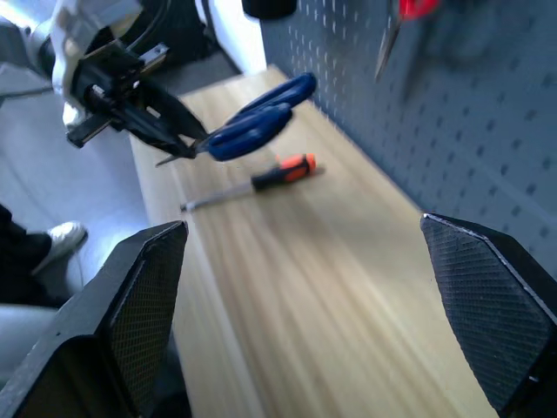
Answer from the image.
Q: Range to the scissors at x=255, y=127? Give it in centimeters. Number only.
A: 25.1
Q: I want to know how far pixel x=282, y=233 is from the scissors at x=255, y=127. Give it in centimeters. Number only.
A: 16.2
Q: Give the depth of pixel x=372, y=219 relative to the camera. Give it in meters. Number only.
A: 0.380
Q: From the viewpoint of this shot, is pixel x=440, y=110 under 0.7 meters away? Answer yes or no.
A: yes
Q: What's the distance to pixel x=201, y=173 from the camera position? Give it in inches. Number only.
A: 18.6
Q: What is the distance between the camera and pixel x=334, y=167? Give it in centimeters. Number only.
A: 44.6
